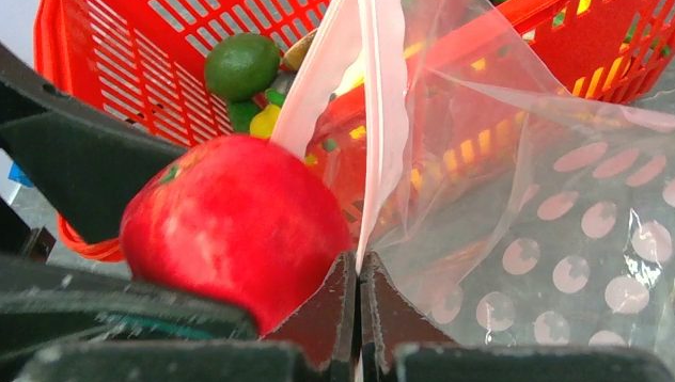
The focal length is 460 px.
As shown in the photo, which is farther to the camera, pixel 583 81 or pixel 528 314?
pixel 528 314

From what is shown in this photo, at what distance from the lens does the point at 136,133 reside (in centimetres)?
18.4

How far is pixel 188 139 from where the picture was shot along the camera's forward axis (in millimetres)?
427

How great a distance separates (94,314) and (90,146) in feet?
0.274

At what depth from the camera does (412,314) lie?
91mm

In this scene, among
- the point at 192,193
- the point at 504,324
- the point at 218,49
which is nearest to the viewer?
the point at 192,193

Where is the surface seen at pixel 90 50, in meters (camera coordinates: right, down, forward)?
(-0.187, -0.107, 0.365)

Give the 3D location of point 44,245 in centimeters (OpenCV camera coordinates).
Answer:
(-12.1, 2.3, 19.6)

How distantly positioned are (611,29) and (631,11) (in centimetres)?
1.4

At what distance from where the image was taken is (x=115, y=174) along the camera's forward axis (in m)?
0.186

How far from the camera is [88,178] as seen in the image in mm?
187

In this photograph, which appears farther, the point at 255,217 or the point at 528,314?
the point at 528,314

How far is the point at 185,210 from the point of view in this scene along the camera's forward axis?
0.462ft

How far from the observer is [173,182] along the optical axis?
0.147 meters

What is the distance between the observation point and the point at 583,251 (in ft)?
1.174

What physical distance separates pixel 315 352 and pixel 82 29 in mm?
385

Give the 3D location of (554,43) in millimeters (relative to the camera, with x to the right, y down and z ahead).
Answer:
(126, -86, 262)

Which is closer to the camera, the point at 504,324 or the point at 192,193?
the point at 192,193

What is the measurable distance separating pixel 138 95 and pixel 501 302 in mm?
337

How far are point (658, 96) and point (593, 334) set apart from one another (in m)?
0.225

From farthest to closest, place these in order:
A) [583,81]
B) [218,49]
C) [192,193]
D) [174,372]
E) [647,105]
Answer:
[218,49] → [647,105] → [583,81] → [192,193] → [174,372]

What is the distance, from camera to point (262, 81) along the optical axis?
494 mm

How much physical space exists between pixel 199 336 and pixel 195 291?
13 mm
